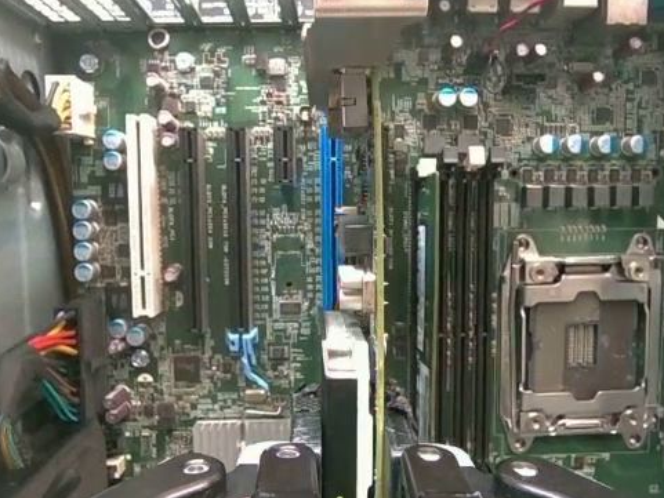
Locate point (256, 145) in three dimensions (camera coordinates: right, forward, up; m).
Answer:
(-0.034, 0.240, 0.046)

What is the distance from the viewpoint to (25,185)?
214 mm

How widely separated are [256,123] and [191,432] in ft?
0.473

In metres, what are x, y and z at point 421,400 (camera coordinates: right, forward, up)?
(0.038, 0.232, -0.065)

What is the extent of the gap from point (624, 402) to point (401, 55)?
0.621 feet

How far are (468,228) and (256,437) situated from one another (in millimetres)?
135

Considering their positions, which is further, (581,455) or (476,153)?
(581,455)

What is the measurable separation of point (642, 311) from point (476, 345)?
0.263 ft

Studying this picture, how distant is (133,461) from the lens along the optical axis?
249mm

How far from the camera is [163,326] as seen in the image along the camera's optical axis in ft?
0.801

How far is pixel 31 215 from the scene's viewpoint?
0.711 feet

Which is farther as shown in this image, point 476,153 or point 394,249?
point 394,249

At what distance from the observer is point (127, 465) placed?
0.249 metres

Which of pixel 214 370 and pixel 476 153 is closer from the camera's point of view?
pixel 476 153

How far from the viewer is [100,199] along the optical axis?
0.780 feet

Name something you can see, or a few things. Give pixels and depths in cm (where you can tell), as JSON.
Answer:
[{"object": "bare processor socket", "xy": [577, 342], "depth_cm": 25.4}, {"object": "gpu", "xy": [348, 362]}]

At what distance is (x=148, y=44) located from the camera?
0.234 meters

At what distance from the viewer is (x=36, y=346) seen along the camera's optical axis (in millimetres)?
197
